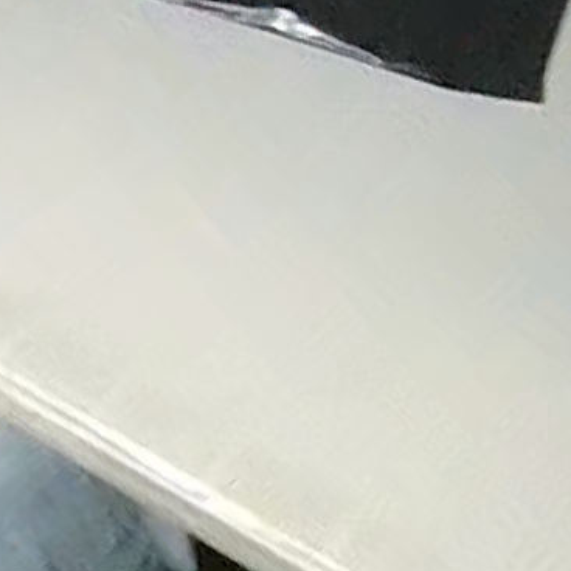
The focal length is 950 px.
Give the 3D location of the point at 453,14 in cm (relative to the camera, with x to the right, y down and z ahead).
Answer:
(8.9, -14.3, 49.1)

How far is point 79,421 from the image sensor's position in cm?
40.0

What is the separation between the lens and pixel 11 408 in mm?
402

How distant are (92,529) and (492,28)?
369mm

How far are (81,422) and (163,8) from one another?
229 mm

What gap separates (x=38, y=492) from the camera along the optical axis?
22.47 inches

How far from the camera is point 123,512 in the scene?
0.583 metres

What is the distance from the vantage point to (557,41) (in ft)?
1.595

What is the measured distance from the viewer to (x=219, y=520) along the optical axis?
0.378 meters

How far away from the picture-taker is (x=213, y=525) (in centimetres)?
38.1

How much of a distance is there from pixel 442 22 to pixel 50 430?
0.282 m

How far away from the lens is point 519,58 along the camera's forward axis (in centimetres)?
48.1

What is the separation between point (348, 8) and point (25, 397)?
25.5cm

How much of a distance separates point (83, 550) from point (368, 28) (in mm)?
345

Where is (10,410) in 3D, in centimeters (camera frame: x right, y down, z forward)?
(-11.4, 5.2, 40.3)

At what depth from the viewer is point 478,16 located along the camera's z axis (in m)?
0.491

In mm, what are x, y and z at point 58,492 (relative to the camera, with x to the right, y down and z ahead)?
(-134, 122, 573)
